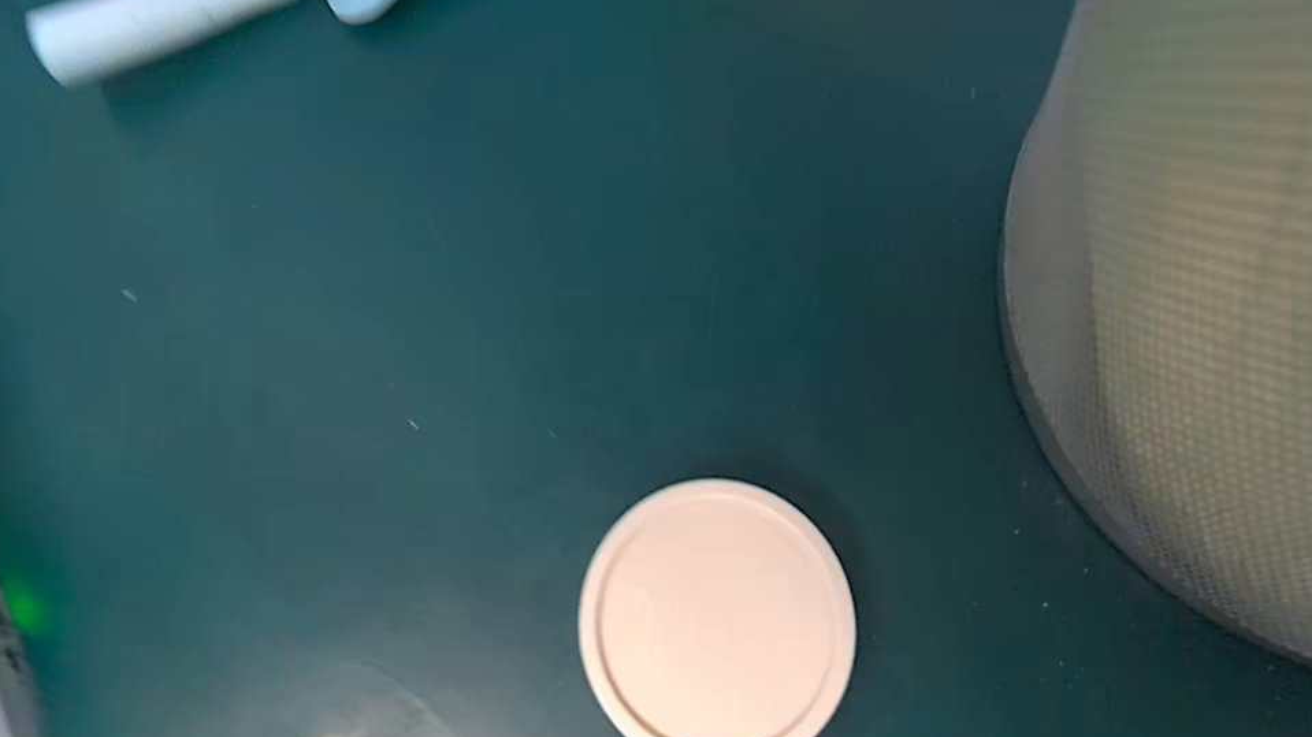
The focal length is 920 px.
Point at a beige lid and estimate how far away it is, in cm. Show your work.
Pixel: (714, 626)
Edge pixels: (579, 628), (857, 628)
Apparent size = 857 − 579 = 278 px
True size ≈ 8.0 cm
Depth = focal length × true size ÷ apparent size = 920 × 8.0 ÷ 278 = 26.5 cm
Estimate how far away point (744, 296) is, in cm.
31.3
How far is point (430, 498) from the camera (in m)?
0.319
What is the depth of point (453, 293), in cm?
33.6
